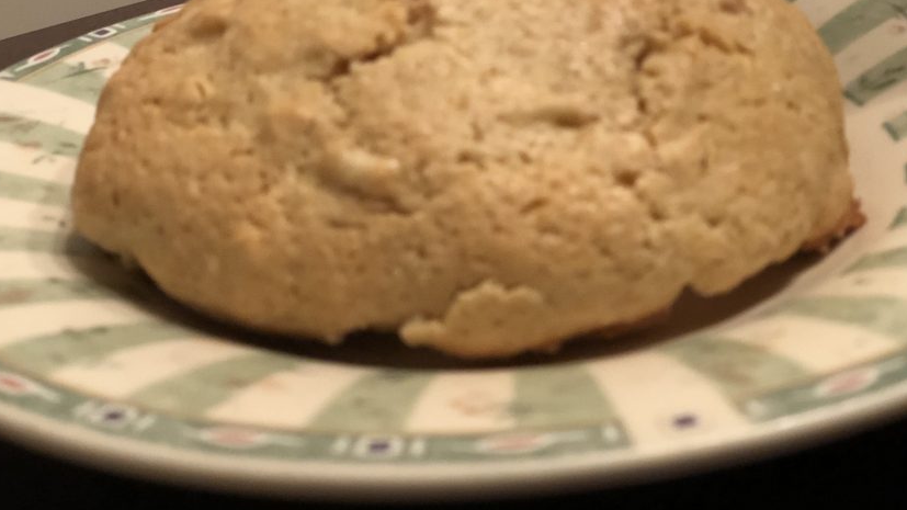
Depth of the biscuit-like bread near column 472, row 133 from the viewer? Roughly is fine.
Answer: About 23 cm
